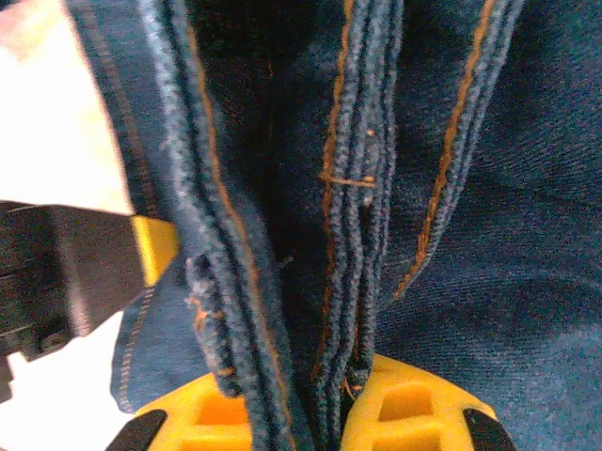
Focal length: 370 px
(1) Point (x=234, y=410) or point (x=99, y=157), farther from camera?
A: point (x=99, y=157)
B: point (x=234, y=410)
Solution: A
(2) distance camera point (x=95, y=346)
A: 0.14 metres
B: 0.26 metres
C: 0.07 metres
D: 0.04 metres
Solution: B
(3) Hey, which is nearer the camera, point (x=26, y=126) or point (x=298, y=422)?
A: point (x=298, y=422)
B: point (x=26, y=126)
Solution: A
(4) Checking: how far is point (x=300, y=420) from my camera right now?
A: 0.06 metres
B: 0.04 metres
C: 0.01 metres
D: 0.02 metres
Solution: A
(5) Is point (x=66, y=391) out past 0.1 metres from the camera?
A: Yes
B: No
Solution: A
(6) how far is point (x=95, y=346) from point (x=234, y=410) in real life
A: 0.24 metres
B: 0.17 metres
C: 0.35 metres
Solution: A
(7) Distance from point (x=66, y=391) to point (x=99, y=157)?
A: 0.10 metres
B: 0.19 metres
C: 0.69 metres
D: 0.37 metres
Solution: B
